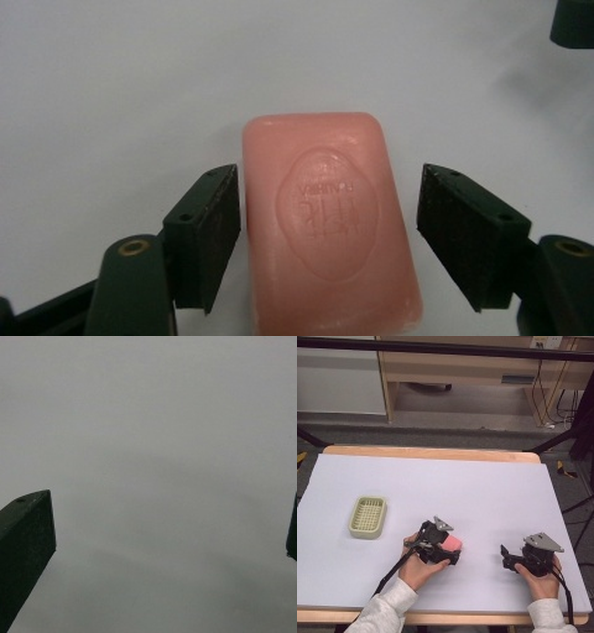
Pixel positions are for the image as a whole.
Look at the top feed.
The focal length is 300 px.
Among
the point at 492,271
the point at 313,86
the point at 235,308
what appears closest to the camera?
the point at 492,271

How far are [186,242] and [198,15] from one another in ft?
0.449

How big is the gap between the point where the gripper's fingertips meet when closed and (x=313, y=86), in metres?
0.059

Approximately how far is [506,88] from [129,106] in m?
0.189

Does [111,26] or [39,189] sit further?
[111,26]

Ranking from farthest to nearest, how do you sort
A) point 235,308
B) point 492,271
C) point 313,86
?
point 313,86
point 235,308
point 492,271

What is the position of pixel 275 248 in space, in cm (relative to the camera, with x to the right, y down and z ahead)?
(-0.5, 2.1, 7.9)

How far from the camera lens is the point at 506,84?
16.1 centimetres

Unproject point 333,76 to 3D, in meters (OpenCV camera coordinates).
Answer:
(0.019, -0.046, 0.152)

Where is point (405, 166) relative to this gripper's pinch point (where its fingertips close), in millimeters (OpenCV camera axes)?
(39, -7, 25)

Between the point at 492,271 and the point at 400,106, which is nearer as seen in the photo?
the point at 492,271

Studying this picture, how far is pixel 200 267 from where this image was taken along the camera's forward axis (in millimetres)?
68

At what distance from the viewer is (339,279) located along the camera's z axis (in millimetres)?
77

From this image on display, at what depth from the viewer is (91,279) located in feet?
0.358

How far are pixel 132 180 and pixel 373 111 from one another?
112 mm

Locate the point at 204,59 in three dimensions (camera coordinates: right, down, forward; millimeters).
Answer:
(-45, -53, 149)

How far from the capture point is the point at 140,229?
11.7cm

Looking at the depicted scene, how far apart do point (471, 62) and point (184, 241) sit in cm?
17.2

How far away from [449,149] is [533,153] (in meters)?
0.043

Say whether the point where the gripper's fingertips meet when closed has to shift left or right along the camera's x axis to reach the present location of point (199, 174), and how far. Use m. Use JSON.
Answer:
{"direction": "left", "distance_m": 0.051}

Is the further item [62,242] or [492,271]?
[62,242]

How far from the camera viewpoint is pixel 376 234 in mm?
82

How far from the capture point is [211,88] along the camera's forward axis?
0.143 meters

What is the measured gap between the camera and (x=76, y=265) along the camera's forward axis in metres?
0.110

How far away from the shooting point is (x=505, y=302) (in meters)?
0.068

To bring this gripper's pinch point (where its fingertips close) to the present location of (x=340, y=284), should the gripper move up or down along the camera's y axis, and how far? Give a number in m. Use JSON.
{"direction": "down", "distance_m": 0.023}

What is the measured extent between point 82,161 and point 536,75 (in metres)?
0.230
